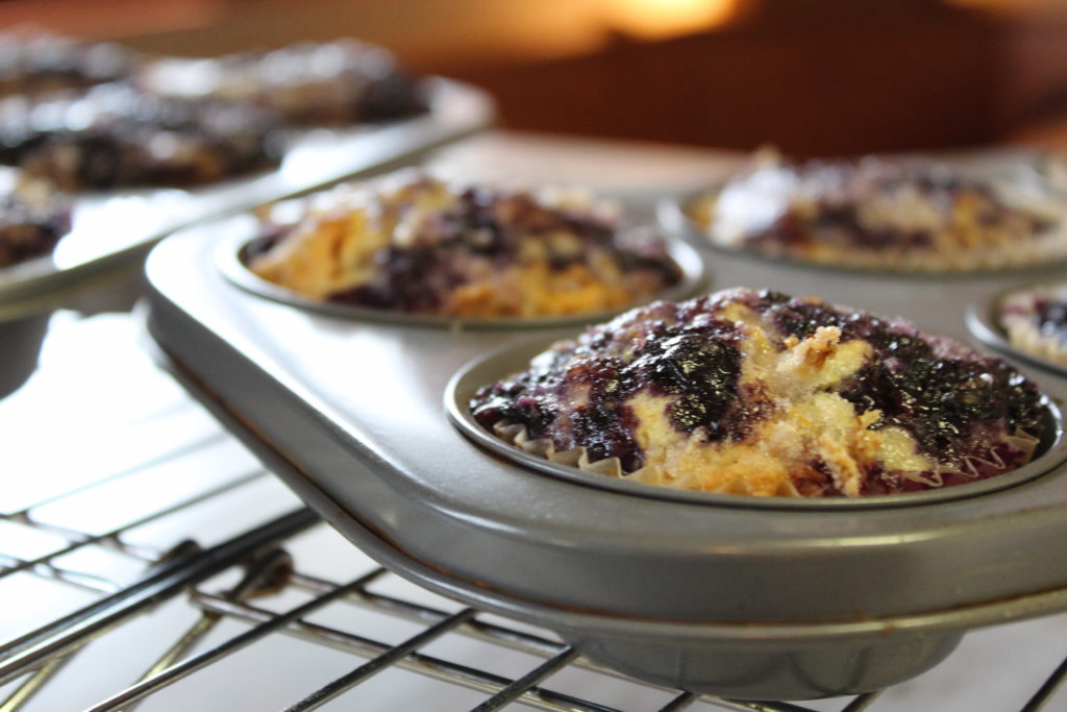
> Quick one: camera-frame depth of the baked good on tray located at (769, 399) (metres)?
0.203 metres
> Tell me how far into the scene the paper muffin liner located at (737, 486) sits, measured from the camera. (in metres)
0.195 metres
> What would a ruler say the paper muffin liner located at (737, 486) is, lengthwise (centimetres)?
6.1 centimetres
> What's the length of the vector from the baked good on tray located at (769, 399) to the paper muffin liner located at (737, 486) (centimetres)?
1.3 centimetres
